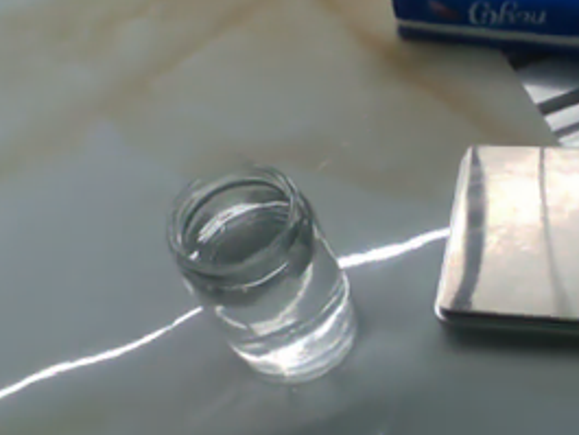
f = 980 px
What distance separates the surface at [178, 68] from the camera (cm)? 64 centimeters
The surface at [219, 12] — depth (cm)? 66 centimeters
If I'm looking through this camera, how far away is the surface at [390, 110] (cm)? 57 centimeters
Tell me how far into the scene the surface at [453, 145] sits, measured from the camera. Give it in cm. 54 centimeters
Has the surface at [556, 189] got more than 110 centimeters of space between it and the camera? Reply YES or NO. NO
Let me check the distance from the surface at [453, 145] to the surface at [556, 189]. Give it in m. 0.07 meters
